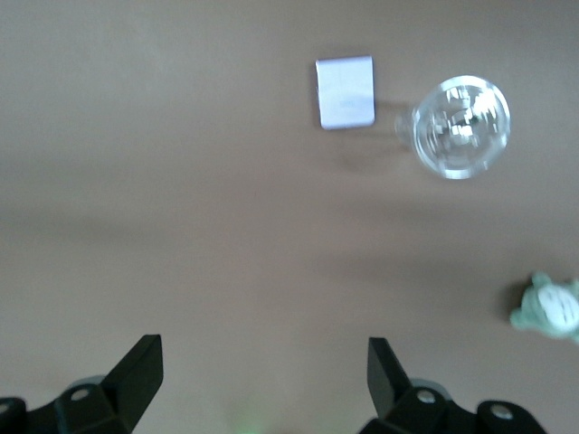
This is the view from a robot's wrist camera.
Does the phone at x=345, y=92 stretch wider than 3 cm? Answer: Yes.
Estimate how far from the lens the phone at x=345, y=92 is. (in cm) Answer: 47.0
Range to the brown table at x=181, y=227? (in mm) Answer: 536
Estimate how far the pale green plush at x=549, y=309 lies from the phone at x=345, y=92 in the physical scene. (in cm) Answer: 43.1
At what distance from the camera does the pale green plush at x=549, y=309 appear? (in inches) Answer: 19.9
